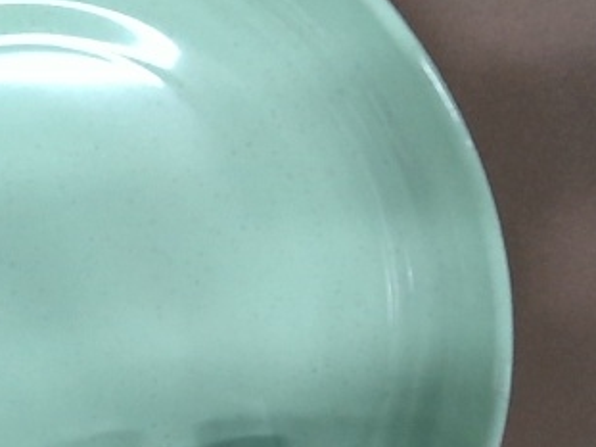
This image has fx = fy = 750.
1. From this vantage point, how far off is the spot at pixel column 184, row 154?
15.8 cm.
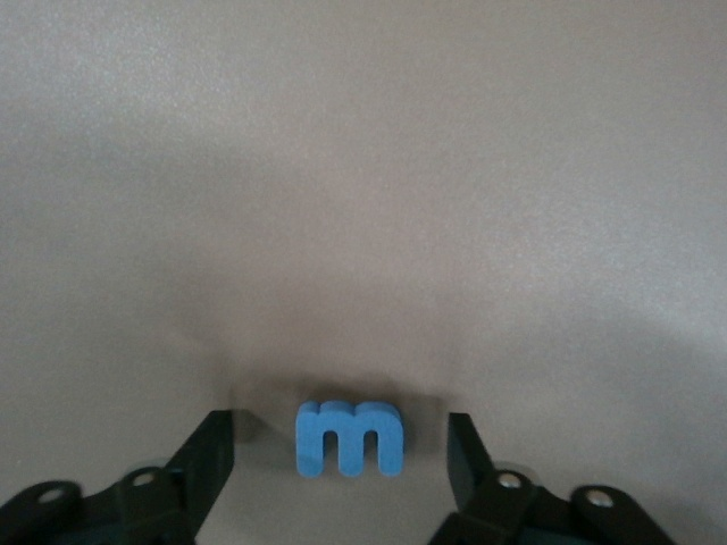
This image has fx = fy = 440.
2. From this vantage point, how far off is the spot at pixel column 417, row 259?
14.9 cm.
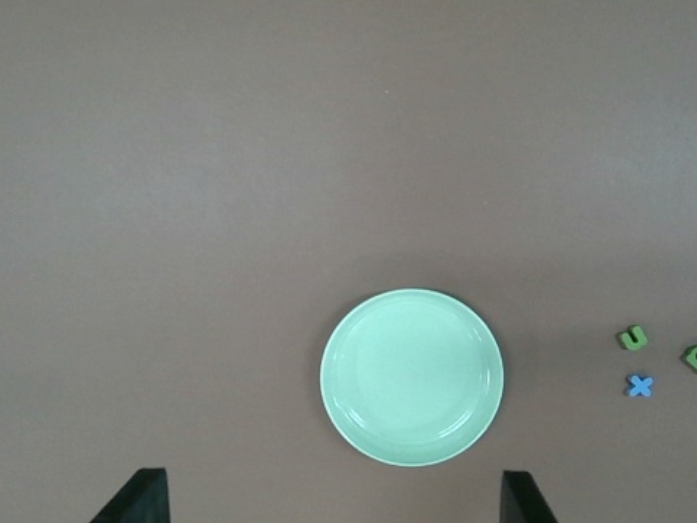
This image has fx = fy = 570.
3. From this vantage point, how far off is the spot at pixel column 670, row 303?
61.4 cm.
